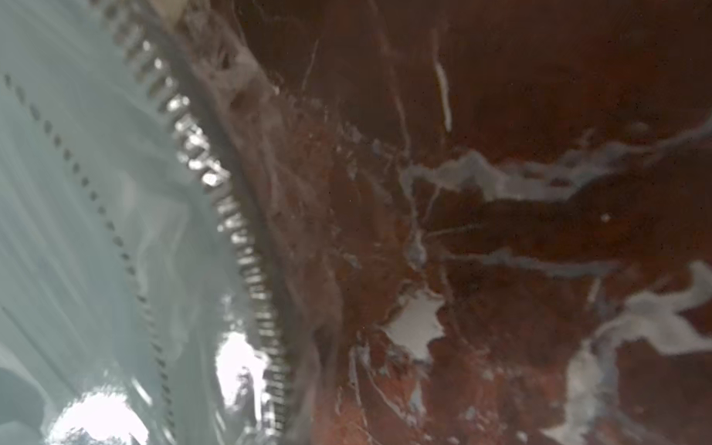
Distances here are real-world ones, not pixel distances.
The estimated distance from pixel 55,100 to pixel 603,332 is 10.1 centimetres.
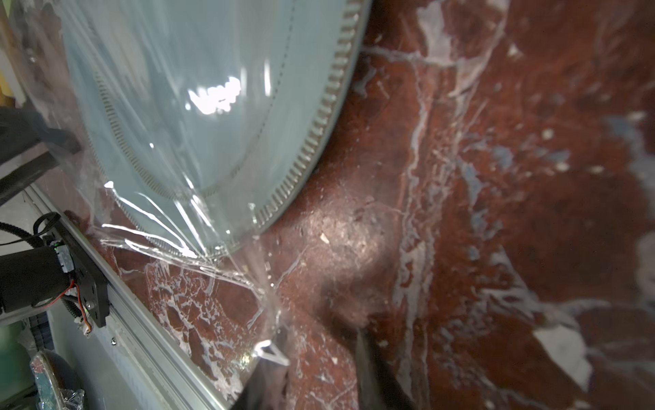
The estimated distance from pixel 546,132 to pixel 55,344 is 90.0 centimetres.
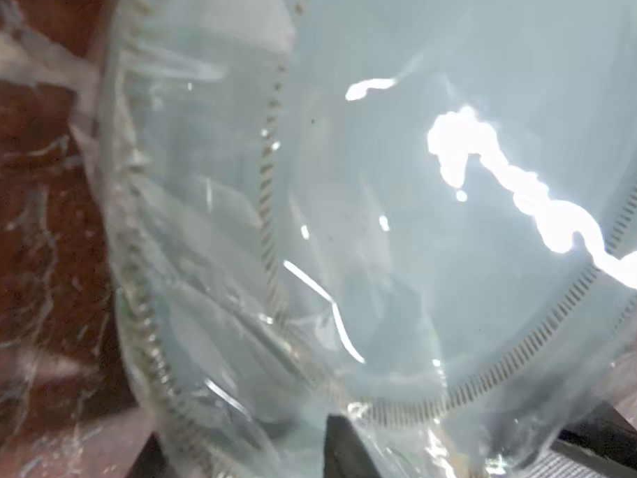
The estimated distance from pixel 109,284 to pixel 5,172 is 2.8 centimetres.
